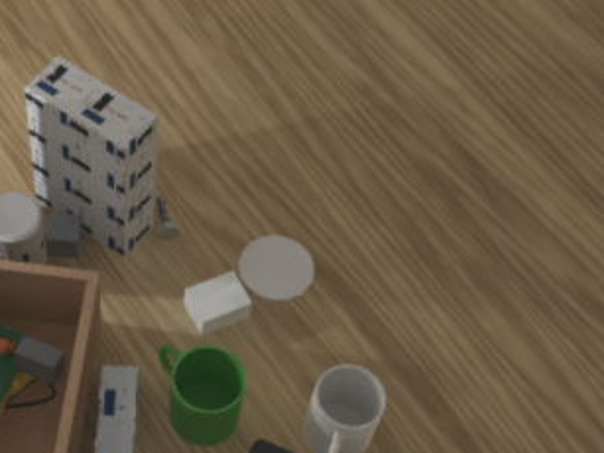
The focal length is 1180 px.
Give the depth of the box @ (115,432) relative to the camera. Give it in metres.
~1.34 m
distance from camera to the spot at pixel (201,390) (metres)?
~1.42 m
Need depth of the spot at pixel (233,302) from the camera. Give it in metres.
~1.45 m
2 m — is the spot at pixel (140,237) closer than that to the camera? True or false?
true
